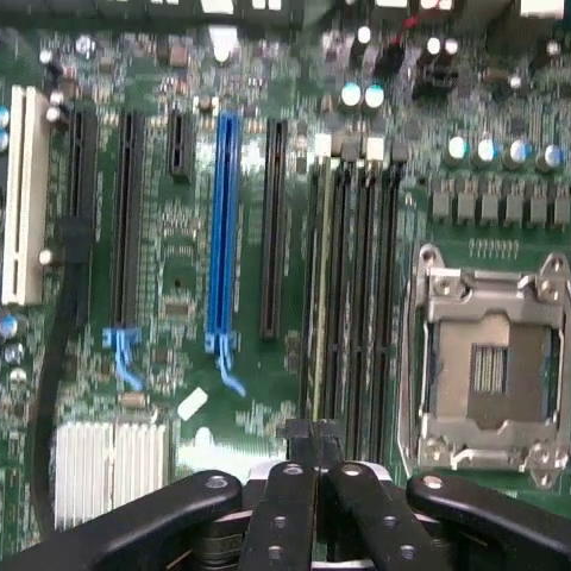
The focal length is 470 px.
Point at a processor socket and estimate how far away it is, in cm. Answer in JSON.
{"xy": [497, 327], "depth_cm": 20.0}
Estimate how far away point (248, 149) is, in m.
0.20
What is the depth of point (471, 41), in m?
0.20
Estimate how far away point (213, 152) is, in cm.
20.0
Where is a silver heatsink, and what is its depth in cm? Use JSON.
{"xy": [110, 464], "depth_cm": 19.4}
